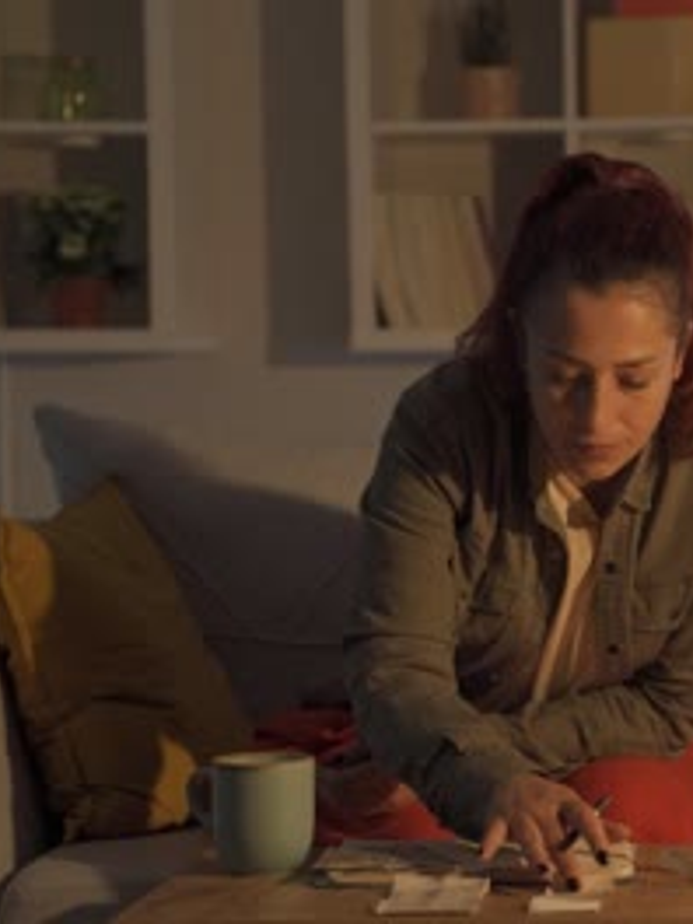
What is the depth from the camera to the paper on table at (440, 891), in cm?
146.4
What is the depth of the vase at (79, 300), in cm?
371.1
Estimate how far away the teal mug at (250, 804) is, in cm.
160.5
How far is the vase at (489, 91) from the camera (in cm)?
363.9
